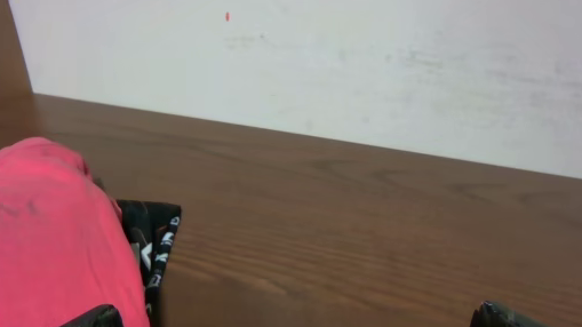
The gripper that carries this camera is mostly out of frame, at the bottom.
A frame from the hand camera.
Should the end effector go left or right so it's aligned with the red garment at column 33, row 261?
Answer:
Left, I think.
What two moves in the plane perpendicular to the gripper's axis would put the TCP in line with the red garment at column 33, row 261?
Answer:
Move the gripper 163 millimeters to the left and 66 millimeters down.
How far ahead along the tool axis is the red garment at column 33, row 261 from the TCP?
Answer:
114 millimeters or so.
